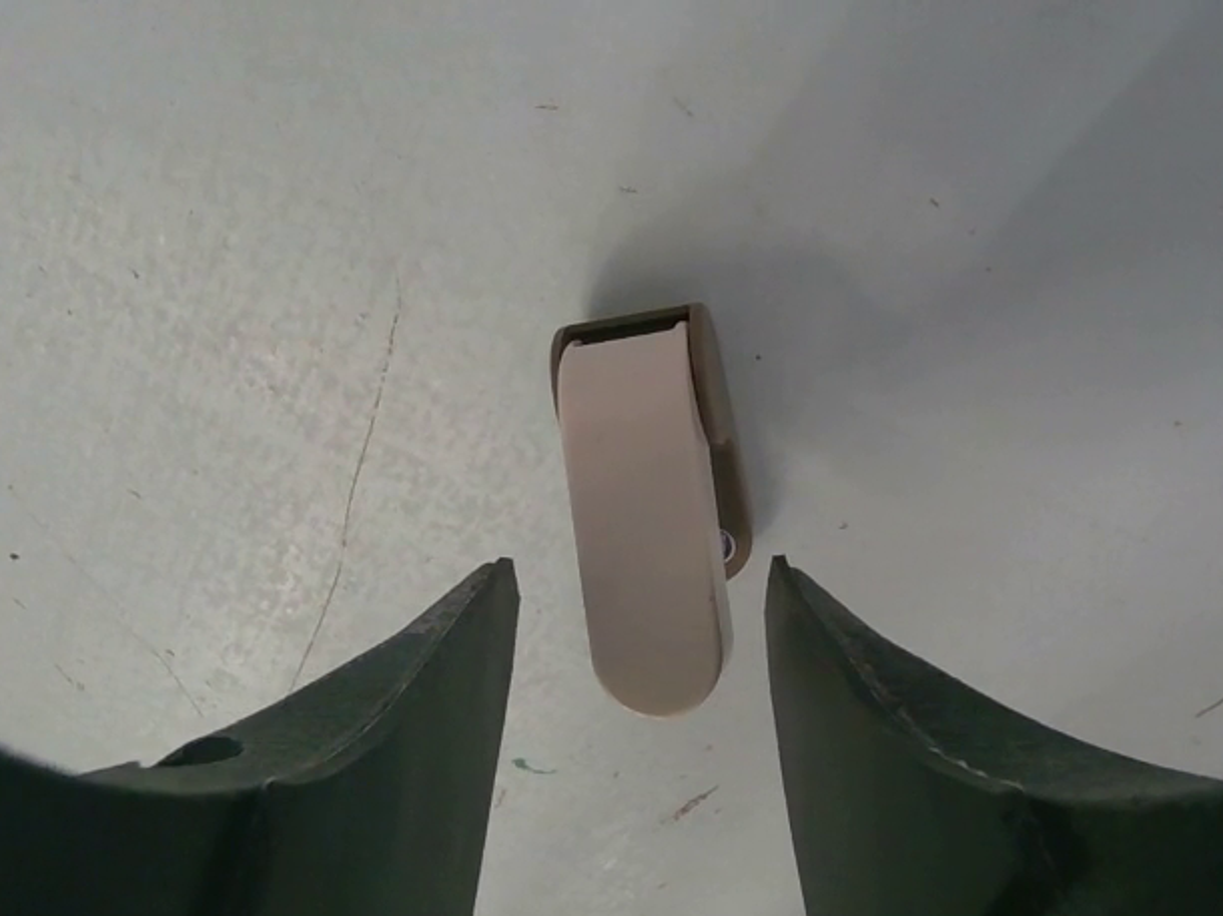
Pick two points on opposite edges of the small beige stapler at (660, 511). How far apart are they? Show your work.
Actual size ≈ 6.5 cm
Opposite edges: (633, 314), (688, 707)
Size in pixels = √((688 - 633)² + (707 - 314)²) = 397 px
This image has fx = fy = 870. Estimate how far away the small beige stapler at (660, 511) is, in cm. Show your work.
Depth = focal length · actual size / size in pixels = 870 · 6.5 / 397 = 14.2 cm
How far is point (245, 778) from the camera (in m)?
0.062
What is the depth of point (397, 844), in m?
0.079
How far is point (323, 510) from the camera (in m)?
0.201
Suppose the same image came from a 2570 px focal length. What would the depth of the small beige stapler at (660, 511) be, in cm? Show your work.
Depth = focal length · actual size / size in pixels = 2570 · 6.5 / 397 = 42.1 cm
